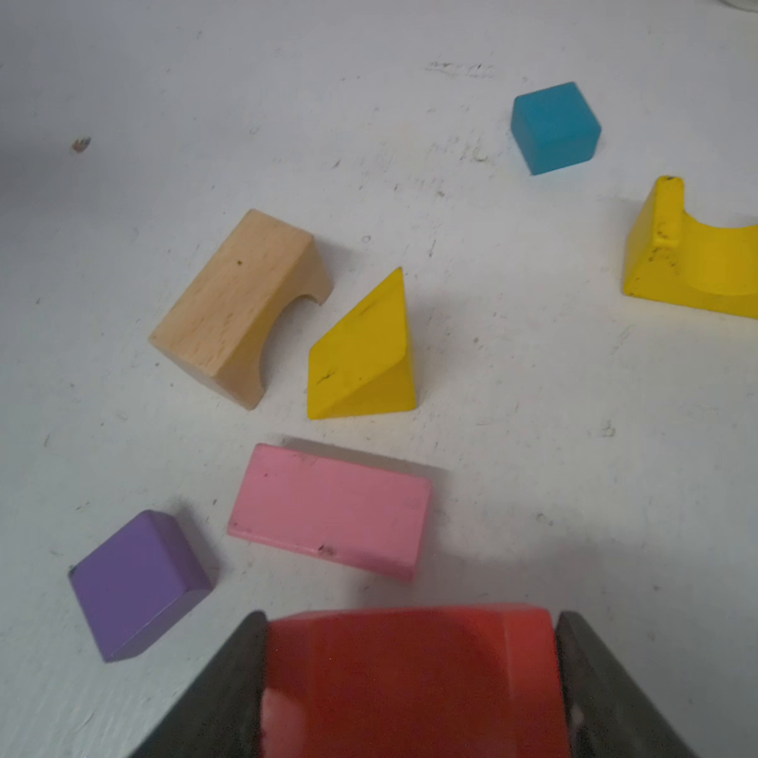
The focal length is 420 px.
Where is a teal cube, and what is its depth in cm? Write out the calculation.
Position in the image: (554, 124)
Endpoints: (545, 89), (566, 165)
Span in the image = √((566 - 545)² + (165 - 89)²) = 79 px
Physical span ≈ 3.3 cm
Depth = focal length × physical span / span in the image = 420 × 3.3 / 79 = 17.5 cm
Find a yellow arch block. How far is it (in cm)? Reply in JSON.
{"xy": [757, 272], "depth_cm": 14.5}
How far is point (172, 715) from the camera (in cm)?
6.2
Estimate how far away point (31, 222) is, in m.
0.212
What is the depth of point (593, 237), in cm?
17.3
